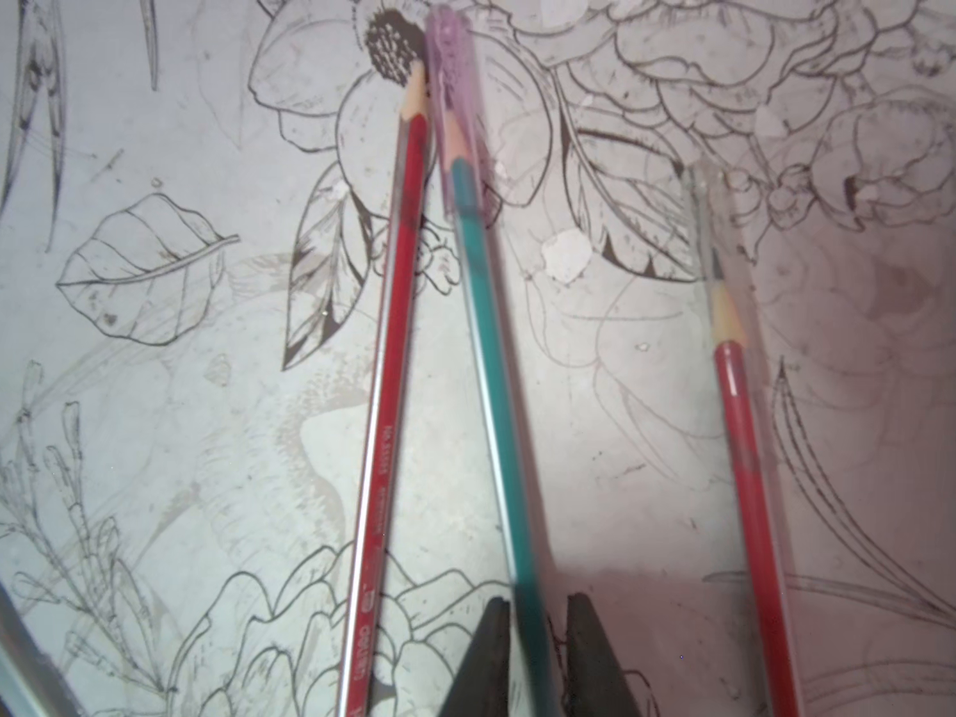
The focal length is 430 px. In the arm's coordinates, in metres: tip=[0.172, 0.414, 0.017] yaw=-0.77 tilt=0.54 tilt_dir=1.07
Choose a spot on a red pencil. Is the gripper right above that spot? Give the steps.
Red pencil: pixel (415, 126)
Where the gripper would land: (540, 615)
Offset right in the image ≈ -0.031 m
Offset up in the image ≈ 0.108 m
Image right, in the arm's axes = (cos(yaw), sin(yaw)) = (cos(-0.77), sin(-0.77)) = (0.718, -0.696)
Image up, in the arm's axes = (-sin(yaw), cos(yaw)) = (0.696, 0.718)
Move = offset right · image right + offset up · image up = -0.031 · (0.718, -0.696) + 0.108 · (0.696, 0.718) = (0.053, 0.099) m
Target = tip + move = (0.172, 0.414) + (0.053, 0.099) = (0.225, 0.513) m
Distance to move = √(0.053² + 0.099²) = 0.112 m
Lined up (within 0.02 m)? 0.112 ≥ 0.02, so no
